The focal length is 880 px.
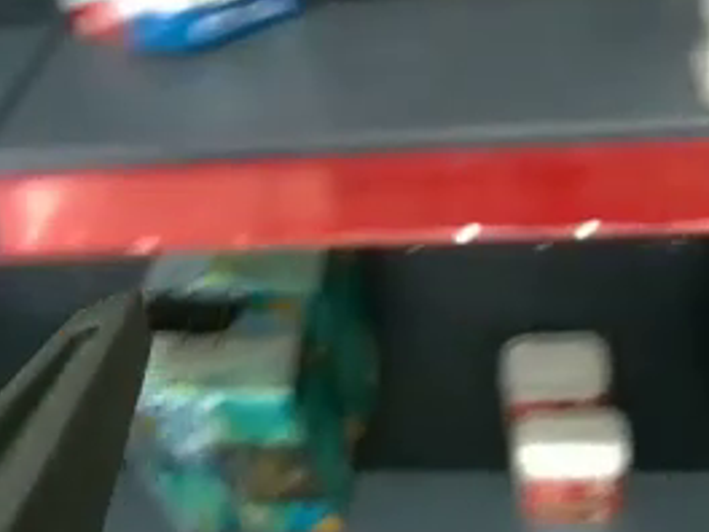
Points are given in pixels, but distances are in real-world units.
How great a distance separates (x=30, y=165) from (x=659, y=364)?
1.857 ft

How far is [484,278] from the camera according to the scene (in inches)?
31.59

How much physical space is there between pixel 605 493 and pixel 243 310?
304 mm

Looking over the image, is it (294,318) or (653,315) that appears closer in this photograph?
(294,318)

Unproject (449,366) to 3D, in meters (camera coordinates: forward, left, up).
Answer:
(0.801, -0.088, -0.096)

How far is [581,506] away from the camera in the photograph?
650mm

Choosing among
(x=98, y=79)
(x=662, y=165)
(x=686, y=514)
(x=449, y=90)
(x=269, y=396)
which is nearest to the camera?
(x=662, y=165)

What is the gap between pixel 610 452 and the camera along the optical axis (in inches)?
24.72

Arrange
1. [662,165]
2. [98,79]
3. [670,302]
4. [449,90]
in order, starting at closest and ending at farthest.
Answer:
[662,165] < [449,90] < [98,79] < [670,302]

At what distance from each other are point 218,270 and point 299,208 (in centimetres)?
27.3

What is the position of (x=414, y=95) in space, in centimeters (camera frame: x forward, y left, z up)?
(41.5, -2.8, 7.8)

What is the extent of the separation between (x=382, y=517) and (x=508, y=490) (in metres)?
0.107

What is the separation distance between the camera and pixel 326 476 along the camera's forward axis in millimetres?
655

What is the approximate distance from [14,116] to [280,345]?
229mm

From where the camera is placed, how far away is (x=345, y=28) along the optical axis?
474 millimetres

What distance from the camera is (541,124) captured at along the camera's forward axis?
0.380m

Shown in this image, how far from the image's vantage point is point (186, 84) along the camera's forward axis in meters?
0.453

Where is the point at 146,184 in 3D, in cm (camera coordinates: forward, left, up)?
(41.3, 9.5, 3.6)

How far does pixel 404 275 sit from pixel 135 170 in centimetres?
43.1

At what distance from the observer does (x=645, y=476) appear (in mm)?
693

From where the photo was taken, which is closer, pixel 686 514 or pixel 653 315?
pixel 686 514

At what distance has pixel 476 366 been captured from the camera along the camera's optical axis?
796 millimetres
